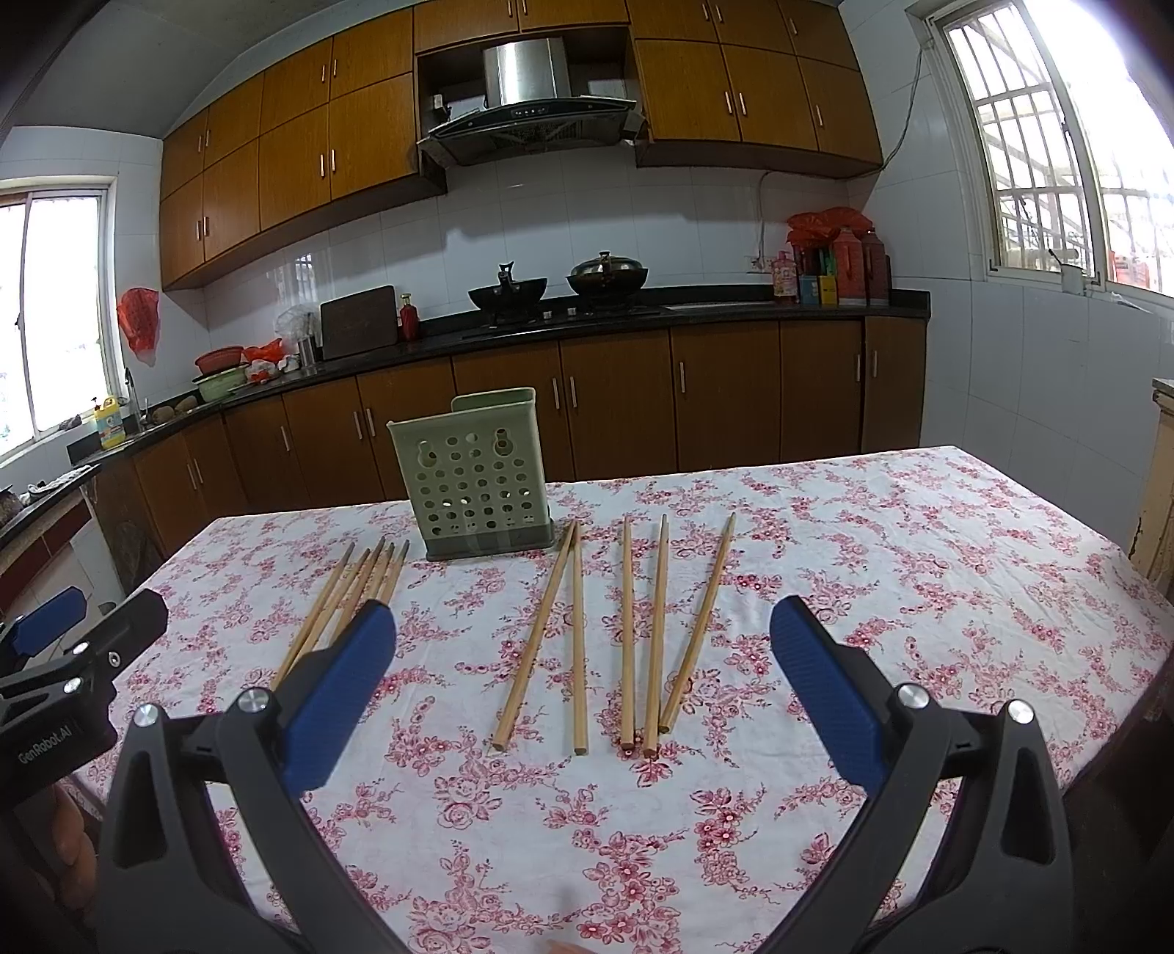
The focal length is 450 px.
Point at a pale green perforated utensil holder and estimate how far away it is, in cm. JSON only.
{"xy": [478, 478], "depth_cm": 38.6}
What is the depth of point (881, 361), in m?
1.447
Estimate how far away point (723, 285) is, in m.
1.868
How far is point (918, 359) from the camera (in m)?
1.445
